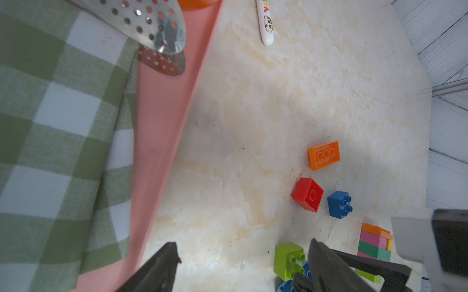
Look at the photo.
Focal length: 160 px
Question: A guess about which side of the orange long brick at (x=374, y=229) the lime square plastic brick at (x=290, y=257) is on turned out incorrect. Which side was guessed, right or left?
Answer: Right.

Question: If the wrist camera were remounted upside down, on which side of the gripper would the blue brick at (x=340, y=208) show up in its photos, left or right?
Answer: Left.

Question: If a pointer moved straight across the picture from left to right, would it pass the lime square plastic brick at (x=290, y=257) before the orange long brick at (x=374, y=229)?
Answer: Yes.

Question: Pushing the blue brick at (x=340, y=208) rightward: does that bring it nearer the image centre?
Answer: No.

